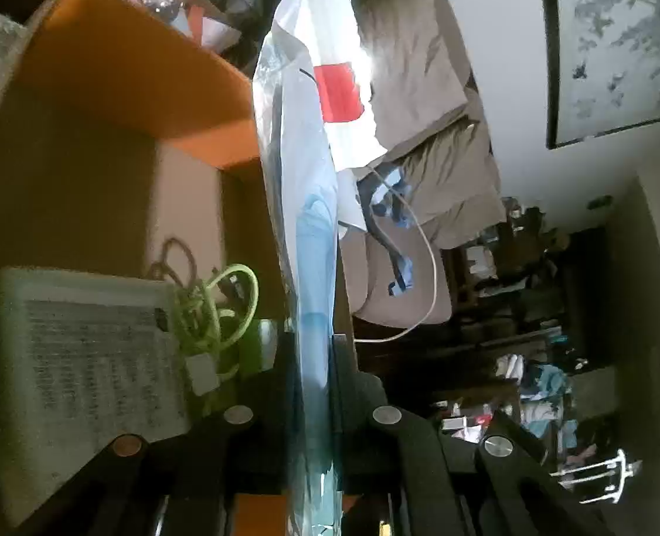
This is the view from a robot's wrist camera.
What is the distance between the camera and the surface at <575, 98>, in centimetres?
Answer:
139.3 centimetres
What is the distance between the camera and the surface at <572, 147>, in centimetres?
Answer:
184.7 centimetres
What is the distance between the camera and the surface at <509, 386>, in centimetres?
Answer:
191.9 centimetres
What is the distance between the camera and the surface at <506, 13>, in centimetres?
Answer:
94.5 centimetres
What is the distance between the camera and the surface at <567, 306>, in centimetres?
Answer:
351.5 centimetres
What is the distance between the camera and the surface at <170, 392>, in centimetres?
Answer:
14.4 centimetres
